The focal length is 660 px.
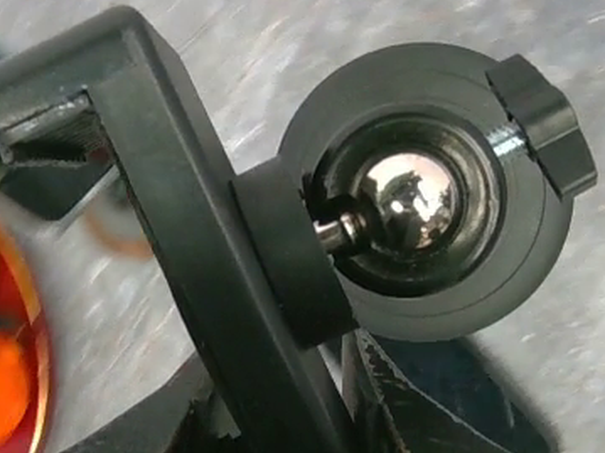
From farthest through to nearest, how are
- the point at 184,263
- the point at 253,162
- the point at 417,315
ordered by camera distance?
the point at 253,162
the point at 417,315
the point at 184,263

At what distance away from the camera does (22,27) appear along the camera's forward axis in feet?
1.640

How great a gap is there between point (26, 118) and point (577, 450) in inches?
14.32

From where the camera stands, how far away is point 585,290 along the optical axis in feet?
1.237

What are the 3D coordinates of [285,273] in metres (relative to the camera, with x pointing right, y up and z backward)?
(-0.003, -0.007, -0.102)

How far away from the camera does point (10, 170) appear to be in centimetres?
36.3

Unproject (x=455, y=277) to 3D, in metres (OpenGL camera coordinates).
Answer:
(0.059, -0.020, -0.253)

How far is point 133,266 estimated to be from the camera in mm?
454

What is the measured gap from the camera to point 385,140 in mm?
248

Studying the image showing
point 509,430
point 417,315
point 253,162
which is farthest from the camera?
point 253,162

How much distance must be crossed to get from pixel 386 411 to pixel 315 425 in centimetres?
1.1

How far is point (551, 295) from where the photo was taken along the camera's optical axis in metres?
0.381

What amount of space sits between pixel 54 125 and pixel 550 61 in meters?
0.359

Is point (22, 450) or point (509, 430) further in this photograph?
point (22, 450)

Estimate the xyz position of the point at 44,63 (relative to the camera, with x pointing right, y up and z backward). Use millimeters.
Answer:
(-37, 24, -96)

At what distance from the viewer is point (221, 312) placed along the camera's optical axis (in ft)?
0.308

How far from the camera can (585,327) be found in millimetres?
375

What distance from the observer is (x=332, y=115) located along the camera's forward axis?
0.260 m

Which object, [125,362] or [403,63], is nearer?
[403,63]

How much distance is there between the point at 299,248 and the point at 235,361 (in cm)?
2.1

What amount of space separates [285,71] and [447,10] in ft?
0.357

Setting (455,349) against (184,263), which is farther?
(455,349)

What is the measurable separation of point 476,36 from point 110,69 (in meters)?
0.354
